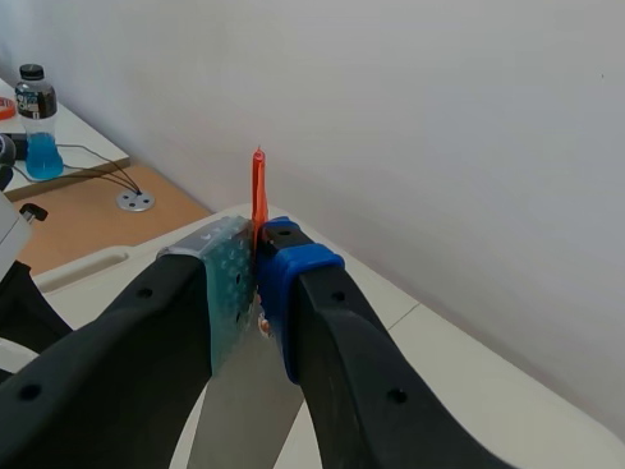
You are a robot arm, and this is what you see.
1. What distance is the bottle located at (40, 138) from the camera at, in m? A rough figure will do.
The bottle located at (40, 138) sits about 0.99 metres away.
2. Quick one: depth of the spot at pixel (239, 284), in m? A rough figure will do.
Looks like 0.12 metres.
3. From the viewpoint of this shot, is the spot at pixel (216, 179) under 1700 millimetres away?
Yes.
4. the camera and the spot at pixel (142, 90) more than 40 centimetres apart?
Yes.
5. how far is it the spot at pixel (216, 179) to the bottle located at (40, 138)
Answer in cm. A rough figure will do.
Just about 37 centimetres.
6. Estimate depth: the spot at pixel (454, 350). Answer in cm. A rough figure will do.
I'd estimate 55 centimetres.
